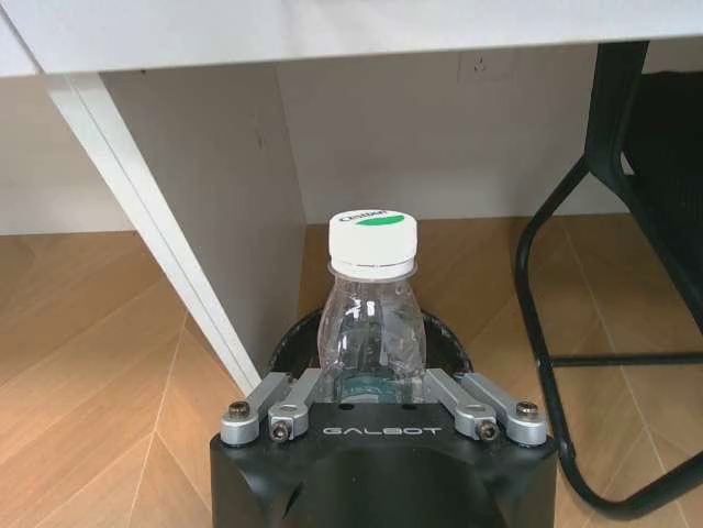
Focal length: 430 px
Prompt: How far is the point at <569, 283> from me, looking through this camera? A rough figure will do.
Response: 90 cm

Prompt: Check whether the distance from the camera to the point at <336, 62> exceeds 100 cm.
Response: no

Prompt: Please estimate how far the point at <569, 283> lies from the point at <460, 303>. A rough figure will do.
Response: 24 cm

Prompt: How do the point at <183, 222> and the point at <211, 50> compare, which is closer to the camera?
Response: the point at <211, 50>

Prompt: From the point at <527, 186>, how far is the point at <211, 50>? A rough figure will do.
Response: 87 cm

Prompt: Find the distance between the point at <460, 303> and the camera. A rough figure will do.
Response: 89 cm

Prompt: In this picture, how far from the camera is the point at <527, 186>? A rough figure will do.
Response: 96 cm

